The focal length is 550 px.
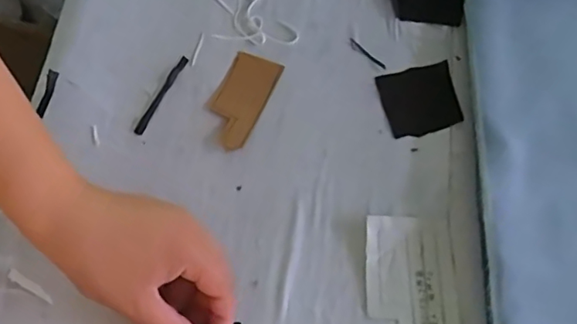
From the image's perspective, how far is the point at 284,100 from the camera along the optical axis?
42.8cm

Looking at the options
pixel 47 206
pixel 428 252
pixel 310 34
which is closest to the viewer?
pixel 47 206

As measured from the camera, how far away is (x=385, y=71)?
437 mm

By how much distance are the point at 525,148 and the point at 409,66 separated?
0.347ft

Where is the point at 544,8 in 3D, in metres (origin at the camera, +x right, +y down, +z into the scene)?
(0.202, -0.122, 0.441)

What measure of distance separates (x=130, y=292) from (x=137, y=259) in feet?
0.065

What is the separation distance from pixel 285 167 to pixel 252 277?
0.083 m

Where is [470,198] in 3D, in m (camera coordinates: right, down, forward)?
(0.129, 0.026, 0.398)

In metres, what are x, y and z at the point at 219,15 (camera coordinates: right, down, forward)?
(-0.059, -0.125, 0.457)

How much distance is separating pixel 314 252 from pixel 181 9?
0.773 ft

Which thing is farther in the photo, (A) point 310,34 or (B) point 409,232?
(A) point 310,34

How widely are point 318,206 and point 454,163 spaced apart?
0.107 m

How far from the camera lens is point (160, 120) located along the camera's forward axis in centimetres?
41.7

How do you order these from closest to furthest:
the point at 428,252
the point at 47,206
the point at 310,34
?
1. the point at 47,206
2. the point at 428,252
3. the point at 310,34

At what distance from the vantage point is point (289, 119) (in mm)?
420

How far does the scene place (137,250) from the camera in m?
0.299

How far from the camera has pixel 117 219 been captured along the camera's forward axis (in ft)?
0.999

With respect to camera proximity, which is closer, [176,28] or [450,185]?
[450,185]

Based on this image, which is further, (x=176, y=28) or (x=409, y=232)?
(x=176, y=28)

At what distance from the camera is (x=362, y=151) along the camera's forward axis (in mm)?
409

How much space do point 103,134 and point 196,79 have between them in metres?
0.085

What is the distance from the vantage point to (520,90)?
42.0 centimetres

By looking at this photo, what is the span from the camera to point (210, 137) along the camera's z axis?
16.22 inches
